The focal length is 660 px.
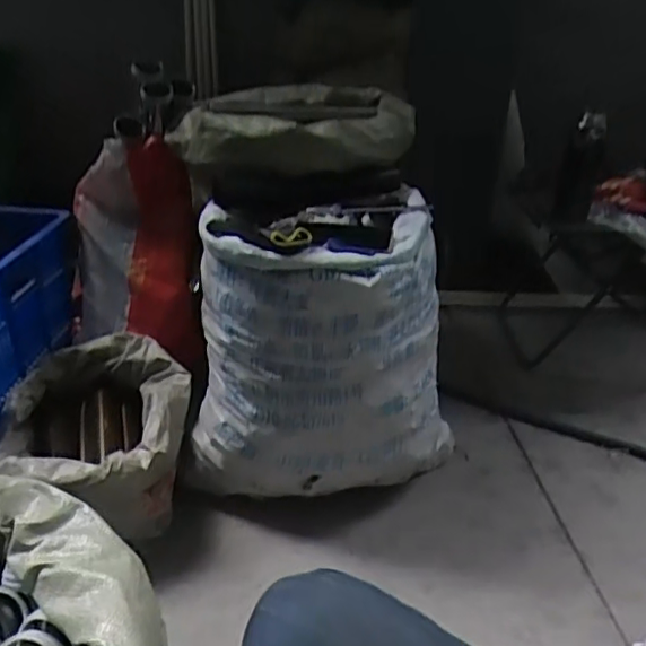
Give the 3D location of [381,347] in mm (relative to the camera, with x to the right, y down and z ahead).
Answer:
(91, 38, 1035)

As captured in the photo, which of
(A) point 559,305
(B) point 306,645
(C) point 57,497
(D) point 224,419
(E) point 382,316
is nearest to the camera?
(B) point 306,645

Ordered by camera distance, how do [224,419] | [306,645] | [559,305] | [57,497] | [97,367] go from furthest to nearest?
[559,305], [97,367], [224,419], [57,497], [306,645]

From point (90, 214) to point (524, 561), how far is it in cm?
109.4

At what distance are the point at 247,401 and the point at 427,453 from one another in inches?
14.37

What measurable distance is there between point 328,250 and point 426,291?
0.19 metres

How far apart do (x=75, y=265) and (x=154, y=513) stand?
2.040 feet

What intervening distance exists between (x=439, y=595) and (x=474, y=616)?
0.199 ft

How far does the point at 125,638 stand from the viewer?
0.46 metres

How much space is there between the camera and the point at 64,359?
1259 millimetres

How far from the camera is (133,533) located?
3.576 ft

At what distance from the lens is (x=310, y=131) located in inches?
47.22

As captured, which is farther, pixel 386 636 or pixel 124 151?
pixel 124 151

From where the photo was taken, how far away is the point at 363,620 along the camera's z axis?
44.4cm

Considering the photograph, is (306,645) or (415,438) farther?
(415,438)

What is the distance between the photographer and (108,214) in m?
1.42

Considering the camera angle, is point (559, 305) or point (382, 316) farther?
point (559, 305)

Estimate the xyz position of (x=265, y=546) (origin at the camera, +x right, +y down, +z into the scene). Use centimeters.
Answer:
(-9.8, 38.1, 112.7)

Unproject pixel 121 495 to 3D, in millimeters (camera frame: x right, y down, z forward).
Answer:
(-330, 282, 1079)

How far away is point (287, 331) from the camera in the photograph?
100.2cm

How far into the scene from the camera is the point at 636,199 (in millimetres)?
1389

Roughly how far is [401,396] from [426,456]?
198 millimetres

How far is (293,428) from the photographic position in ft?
3.52
